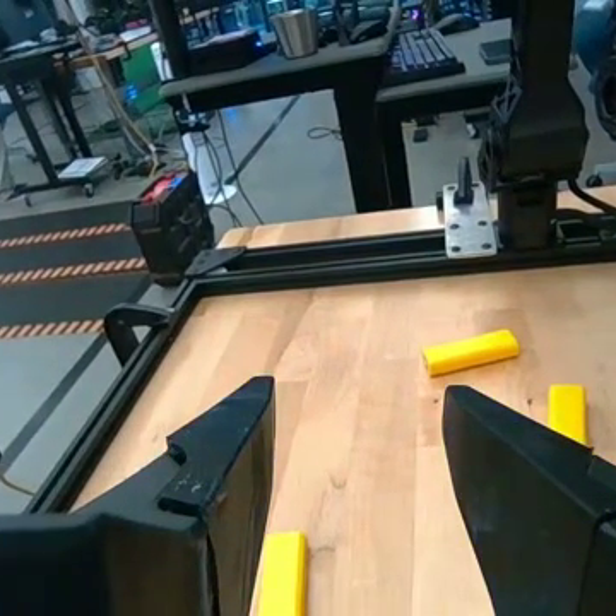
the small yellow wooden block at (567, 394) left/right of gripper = right
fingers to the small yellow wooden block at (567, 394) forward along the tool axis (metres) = 0.248
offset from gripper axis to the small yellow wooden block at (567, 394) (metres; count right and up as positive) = (0.160, -0.130)
